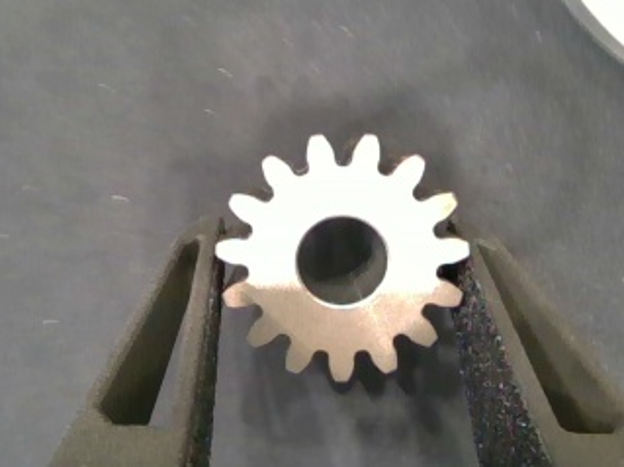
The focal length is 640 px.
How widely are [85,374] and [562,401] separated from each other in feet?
0.346

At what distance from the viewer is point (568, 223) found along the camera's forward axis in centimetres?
14.8

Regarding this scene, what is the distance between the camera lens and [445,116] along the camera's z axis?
14.3 cm

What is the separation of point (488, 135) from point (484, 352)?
0.062 m

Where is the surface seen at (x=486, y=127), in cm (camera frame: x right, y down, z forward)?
(3.8, -2.3, 14.4)

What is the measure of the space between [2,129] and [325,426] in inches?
3.97

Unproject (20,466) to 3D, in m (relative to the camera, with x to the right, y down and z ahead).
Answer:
(-0.070, 0.056, 0.147)

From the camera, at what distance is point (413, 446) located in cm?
15.2

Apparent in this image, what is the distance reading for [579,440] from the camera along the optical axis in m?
0.075

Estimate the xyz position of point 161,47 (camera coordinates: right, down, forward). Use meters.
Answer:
(-0.033, -0.041, 0.138)

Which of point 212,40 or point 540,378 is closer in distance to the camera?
point 540,378

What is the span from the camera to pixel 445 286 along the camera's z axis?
112 mm

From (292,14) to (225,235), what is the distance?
2.09 inches

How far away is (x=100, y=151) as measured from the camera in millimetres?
140

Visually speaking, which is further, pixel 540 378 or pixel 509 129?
pixel 509 129

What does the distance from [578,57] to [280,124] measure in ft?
0.220

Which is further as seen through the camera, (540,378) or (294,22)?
(294,22)

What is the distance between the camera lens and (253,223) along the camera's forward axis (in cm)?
11.0

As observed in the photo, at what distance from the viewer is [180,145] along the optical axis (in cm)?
14.1

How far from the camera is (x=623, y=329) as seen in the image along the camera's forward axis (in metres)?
0.152

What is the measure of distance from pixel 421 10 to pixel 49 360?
0.379 ft
